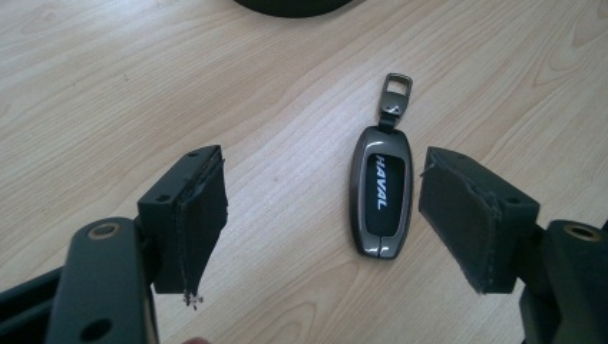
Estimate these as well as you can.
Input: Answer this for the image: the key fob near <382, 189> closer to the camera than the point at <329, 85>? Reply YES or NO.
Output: YES
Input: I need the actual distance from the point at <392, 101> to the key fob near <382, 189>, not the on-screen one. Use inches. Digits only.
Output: 3.0
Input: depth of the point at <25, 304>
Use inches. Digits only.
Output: 2.4
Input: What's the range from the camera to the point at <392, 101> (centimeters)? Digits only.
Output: 23.6
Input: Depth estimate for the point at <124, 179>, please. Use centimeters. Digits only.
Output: 20.3
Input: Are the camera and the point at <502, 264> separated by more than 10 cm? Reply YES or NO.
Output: NO
